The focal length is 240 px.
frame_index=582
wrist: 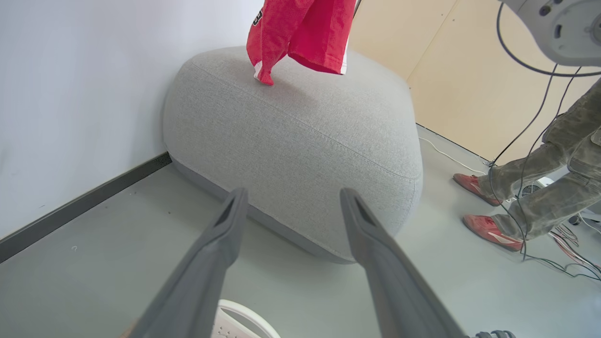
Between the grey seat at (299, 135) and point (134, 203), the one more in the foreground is the grey seat at (299, 135).
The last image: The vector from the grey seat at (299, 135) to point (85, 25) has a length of 14.2 in.
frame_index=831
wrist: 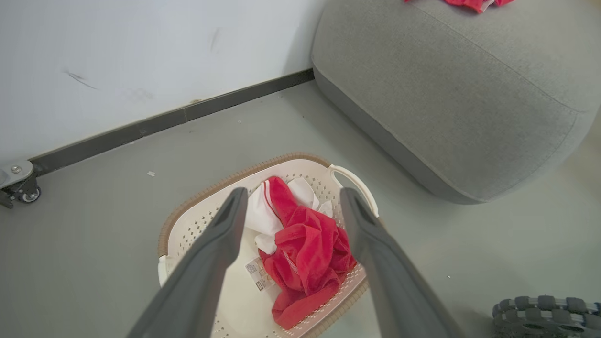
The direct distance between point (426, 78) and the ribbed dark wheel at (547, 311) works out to 16.6 in.
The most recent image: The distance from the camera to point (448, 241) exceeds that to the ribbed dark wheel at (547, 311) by 8.0 in.
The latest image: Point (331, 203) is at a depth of 17.0 in.
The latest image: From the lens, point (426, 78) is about 16.9 in away.
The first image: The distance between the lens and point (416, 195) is 17.2 in.
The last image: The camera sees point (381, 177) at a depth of 24.2 in.
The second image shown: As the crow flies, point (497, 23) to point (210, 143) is 24.5 in.
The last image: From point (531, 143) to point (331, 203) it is 13.2 in.
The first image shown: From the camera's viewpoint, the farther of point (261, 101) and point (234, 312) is point (261, 101).
